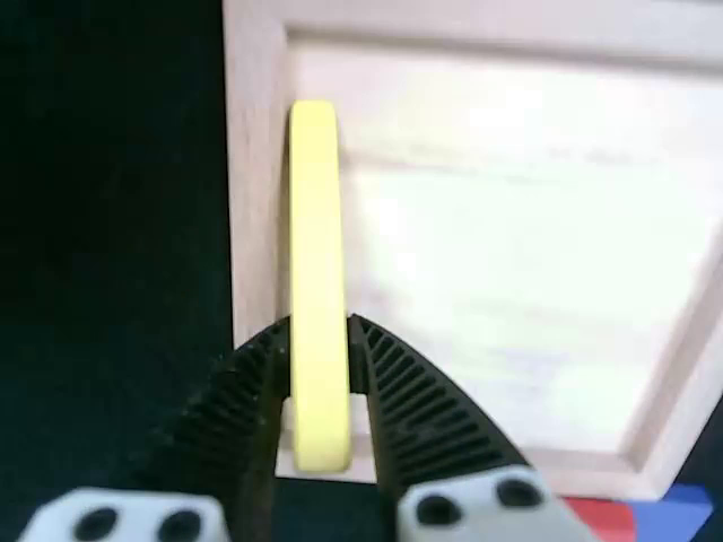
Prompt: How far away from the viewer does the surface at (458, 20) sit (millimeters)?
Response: 100 millimeters.

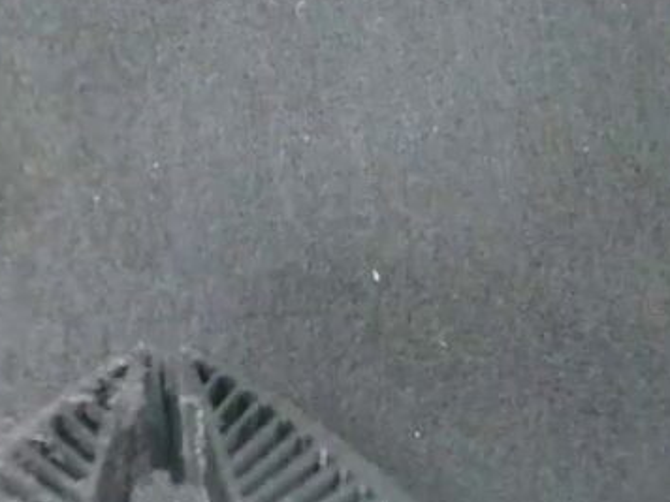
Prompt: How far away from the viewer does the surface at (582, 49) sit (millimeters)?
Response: 161 millimeters.

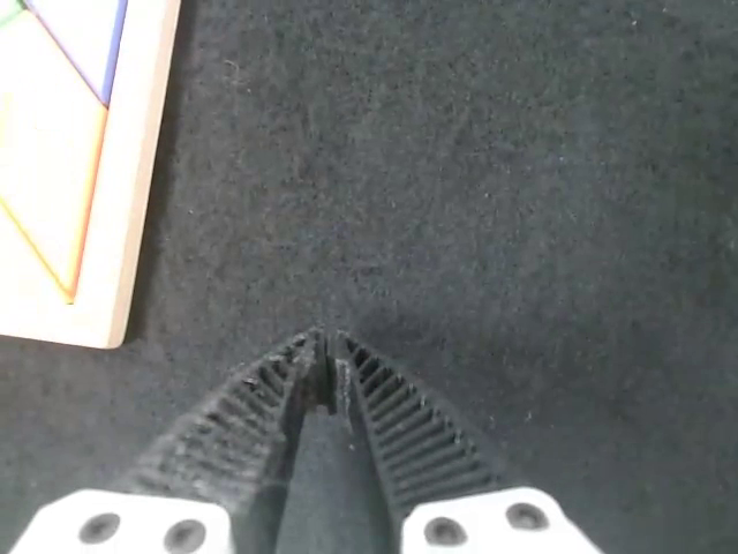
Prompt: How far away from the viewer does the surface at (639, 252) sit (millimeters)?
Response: 145 millimeters.

